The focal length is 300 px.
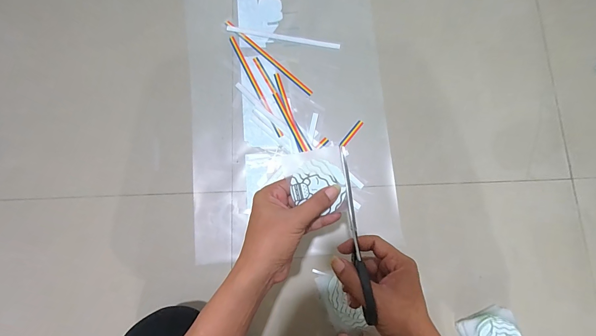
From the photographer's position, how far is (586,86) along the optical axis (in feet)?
1.814

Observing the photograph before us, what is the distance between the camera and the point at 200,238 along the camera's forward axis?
0.519 m

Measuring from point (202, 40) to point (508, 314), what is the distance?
708 mm

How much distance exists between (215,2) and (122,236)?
0.474 meters

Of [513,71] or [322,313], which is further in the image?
[513,71]

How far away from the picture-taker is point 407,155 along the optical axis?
1.760 ft

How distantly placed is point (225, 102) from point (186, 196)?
0.185 metres

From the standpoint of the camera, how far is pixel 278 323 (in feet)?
1.611

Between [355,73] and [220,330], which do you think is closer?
[220,330]

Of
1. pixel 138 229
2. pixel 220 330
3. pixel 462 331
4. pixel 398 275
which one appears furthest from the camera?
pixel 138 229

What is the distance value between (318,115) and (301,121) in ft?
0.116

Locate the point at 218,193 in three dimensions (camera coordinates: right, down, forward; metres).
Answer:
(-0.140, 0.046, 0.532)

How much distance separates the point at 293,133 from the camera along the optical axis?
0.549 meters

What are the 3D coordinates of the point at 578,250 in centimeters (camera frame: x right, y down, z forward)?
(46.2, 13.5, 49.7)

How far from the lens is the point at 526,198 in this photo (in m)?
0.520

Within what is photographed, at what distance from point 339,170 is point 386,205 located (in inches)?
7.67

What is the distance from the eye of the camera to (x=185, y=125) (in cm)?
57.3

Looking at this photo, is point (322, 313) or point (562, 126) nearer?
point (322, 313)

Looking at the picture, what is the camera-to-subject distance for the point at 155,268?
51.4cm

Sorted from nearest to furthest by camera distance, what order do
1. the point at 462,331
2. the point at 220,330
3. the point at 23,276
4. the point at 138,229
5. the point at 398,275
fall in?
the point at 220,330 → the point at 398,275 → the point at 462,331 → the point at 138,229 → the point at 23,276

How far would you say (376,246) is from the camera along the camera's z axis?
0.372 m

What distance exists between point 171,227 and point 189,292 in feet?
0.371

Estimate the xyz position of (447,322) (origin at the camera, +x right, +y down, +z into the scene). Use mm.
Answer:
(242, 251, 490)
